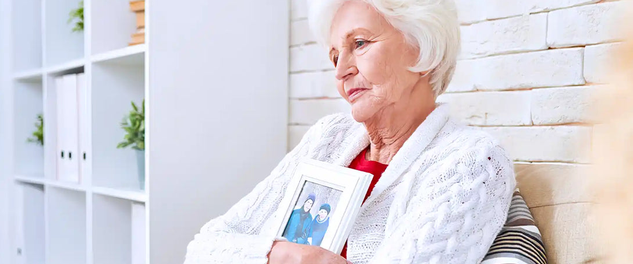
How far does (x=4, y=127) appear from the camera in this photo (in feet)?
7.64

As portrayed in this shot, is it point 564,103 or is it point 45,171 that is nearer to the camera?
point 564,103

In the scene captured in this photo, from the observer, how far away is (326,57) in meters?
1.39

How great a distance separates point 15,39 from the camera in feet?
7.36

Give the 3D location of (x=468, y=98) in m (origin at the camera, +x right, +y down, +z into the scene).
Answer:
(0.24, -0.05, 1.12)

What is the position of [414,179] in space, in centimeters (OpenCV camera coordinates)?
(11, 6, 81)

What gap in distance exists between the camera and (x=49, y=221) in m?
1.97

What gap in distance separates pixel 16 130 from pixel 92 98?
83 cm

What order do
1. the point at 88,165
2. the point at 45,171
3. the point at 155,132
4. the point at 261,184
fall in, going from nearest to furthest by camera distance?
the point at 261,184 < the point at 155,132 < the point at 88,165 < the point at 45,171

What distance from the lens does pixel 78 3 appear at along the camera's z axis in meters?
1.97

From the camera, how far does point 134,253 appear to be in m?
1.50

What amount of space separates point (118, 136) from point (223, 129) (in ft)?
1.12

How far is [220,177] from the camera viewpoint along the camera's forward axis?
4.67 feet

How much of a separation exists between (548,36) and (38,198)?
70.4 inches

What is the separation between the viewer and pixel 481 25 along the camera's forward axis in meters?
1.09

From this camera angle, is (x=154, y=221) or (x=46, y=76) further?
(x=46, y=76)

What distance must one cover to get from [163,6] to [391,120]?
2.09 ft

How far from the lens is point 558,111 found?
96cm

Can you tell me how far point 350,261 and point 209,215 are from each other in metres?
0.63

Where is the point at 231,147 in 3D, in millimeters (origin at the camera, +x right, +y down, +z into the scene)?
(-176, 31, 1435)

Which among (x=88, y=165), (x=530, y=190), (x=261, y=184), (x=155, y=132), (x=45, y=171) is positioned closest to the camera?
(x=530, y=190)

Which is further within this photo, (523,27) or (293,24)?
(293,24)

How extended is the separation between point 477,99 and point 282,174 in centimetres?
34
